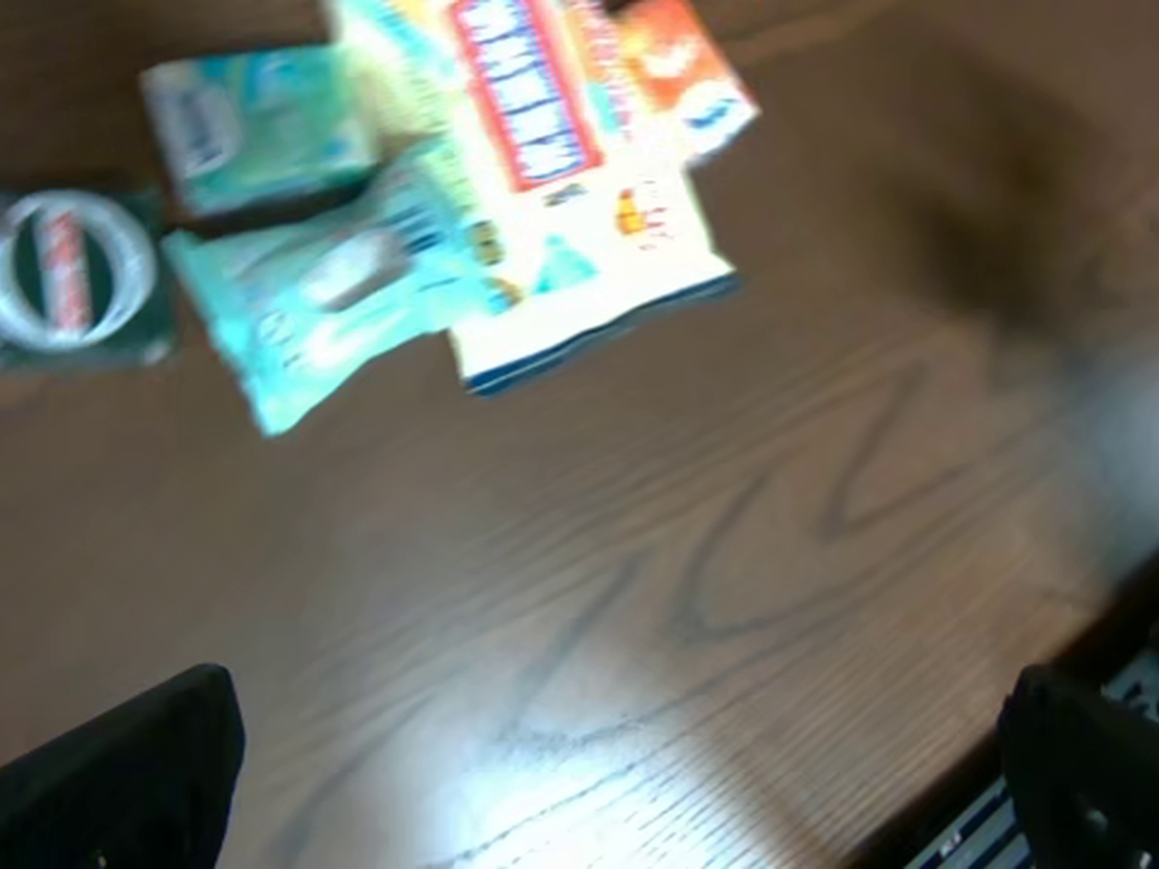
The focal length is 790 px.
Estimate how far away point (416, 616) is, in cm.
33.9
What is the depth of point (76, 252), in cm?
28.4
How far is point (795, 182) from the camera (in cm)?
41.5
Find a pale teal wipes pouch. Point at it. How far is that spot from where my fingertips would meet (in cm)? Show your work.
Where the fingertips would meet: pixel (607, 713), depth ≈ 9.5 cm
Pale teal wipes pouch: pixel (322, 290), depth ≈ 30.2 cm
Ahead = object depth - fingertip depth = 30.2 - 9.5 = 20.7 cm
Right of the fingertips ≈ -11.2 cm
Down from the fingertips ≈ -9.0 cm
Distance = sqrt(ahead^2 + right^2 + down^2) = sqrt(20.7^2 + (-11.2)^2 + (-9.0)^2) = 25.2 cm
